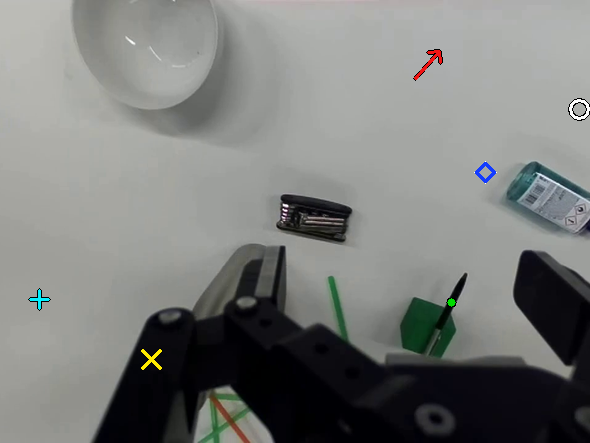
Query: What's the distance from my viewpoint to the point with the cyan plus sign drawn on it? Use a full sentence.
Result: The z-distance from the camera to the point with the cyan plus sign drawn on it is 0.657 metres.
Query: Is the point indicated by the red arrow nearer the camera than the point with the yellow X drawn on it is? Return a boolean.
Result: false
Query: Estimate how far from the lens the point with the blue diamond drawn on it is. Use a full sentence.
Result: The point with the blue diamond drawn on it appears at a camera distance of 0.484 metres.
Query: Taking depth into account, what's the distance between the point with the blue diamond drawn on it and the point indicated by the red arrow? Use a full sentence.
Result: Measured point to point, the point with the blue diamond drawn on it and the point indicated by the red arrow are 0.146 metres apart.
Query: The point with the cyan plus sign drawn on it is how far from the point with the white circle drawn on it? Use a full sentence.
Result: A straight line from the point with the white circle drawn on it to the point with the cyan plus sign drawn on it would be 0.768 metres long.
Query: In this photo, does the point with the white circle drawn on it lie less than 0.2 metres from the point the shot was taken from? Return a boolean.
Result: false
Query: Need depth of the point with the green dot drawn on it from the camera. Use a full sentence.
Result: The z-distance from the camera to the point with the green dot drawn on it is 0.484 metres.
